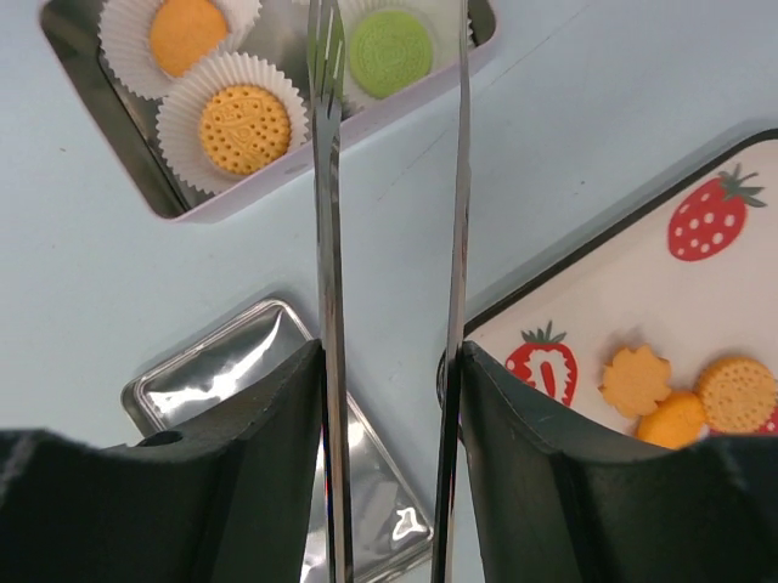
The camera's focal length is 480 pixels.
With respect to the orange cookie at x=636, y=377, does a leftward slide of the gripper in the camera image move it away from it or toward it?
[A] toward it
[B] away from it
[B]
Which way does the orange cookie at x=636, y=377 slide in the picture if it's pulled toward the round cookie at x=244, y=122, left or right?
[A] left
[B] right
[A]
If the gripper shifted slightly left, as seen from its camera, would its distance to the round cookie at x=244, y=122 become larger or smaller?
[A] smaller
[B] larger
[A]
